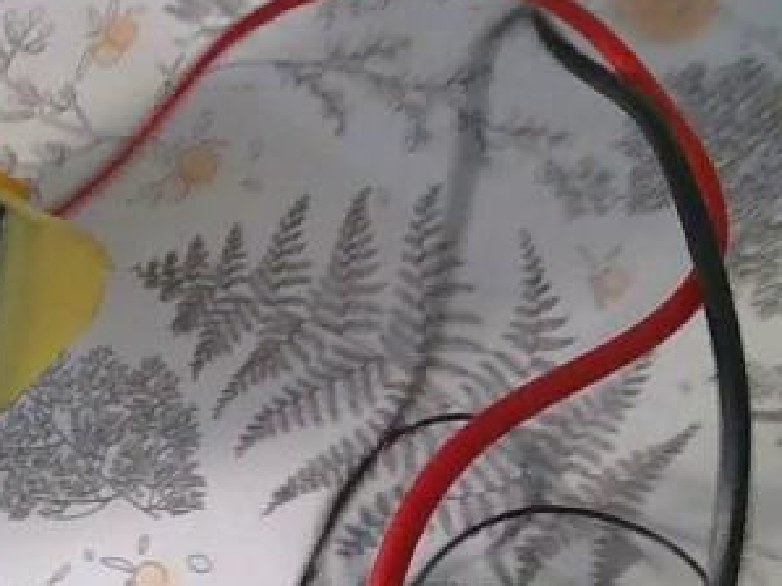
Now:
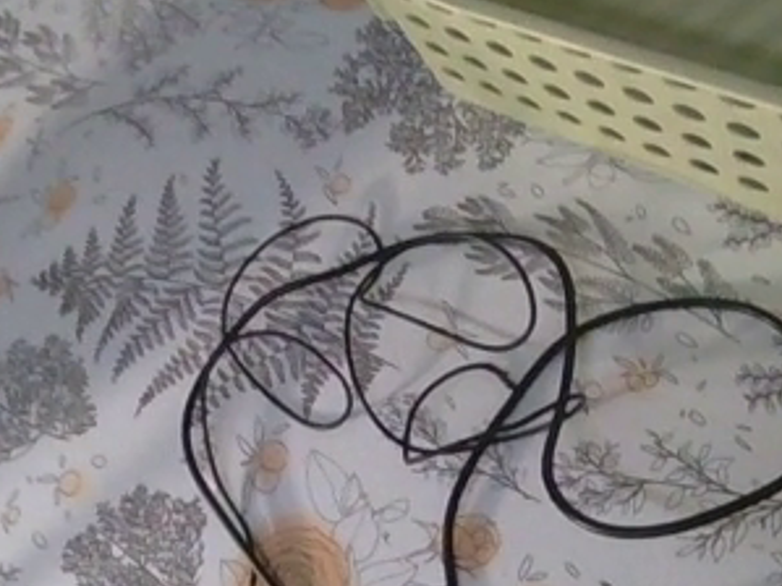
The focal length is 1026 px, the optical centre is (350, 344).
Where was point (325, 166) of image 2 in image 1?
[595, 249]
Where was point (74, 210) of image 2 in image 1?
[213, 188]
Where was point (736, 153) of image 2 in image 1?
out of view
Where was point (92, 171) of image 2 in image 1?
[249, 142]
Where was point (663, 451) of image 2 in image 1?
out of view
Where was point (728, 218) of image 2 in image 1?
out of view
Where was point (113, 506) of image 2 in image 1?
out of view
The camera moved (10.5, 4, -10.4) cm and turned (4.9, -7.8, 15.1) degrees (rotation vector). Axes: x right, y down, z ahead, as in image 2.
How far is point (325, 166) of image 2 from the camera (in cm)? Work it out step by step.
In image 1: (595, 249)
Lens distortion: small
Without the rotation = (595, 249) rotated by (-4.9, 7.8, -15.1) degrees = (721, 253)
Parallax in x = 721 - 325 = 396 px
Pixels from centre = 721 - 350 = 371 px
Depth = (focal length · move right - pixels from centre · move ahead) / parallax = (1026 · 10.5 - 371 · (-10.4)) / 396 = (10773 - (-3858.4)) / 396 = 14631.4 / 396 = 36.9 cm
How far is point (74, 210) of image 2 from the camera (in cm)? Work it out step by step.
In image 1: (213, 188)
Lens distortion: small
Without the rotation = (213, 188) rotated by (-4.9, 7.8, -15.1) degrees = (329, 299)
Parallax in x = 329 - 74 = 255 px
Pixels from centre = 329 - 350 = -21 px
Depth = (focal length · move right - pixels from centre · move ahead) / parallax = (1026 · 10.5 - (-21) · (-10.4)) / 255 = (10773 - 218.4) / 255 = 10554.6 / 255 = 41.4 cm
